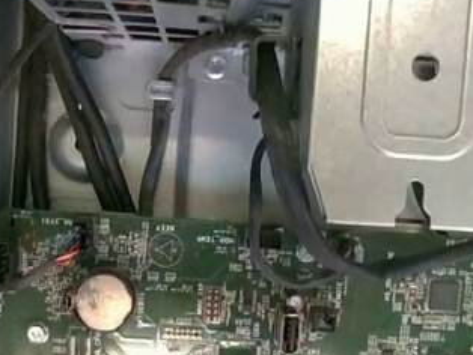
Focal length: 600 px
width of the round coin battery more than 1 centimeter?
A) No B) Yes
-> B) Yes
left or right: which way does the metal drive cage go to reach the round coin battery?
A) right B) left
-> B) left
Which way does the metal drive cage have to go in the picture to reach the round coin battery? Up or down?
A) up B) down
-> B) down
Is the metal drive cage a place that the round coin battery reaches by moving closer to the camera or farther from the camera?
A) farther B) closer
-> B) closer
